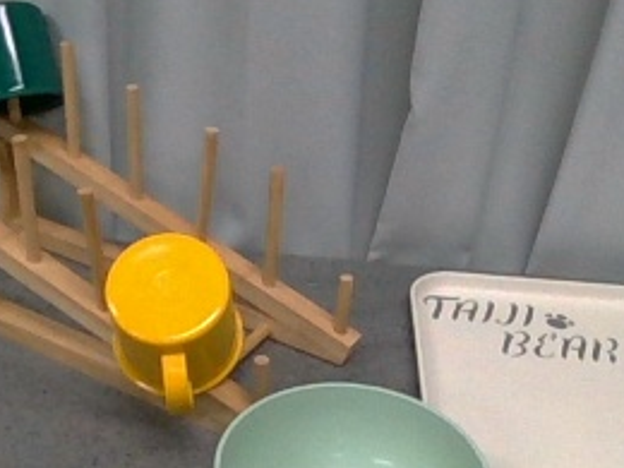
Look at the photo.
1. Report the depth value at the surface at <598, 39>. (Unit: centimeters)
roughly 67.7 cm
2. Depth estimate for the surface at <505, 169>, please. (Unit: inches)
roughly 29.3 in
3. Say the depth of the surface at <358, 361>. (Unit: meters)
roughly 0.648 m
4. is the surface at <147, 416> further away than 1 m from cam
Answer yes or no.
no
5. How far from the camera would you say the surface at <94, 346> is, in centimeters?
roughly 61.1 cm
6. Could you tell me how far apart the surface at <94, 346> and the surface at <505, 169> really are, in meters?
roughly 0.338 m
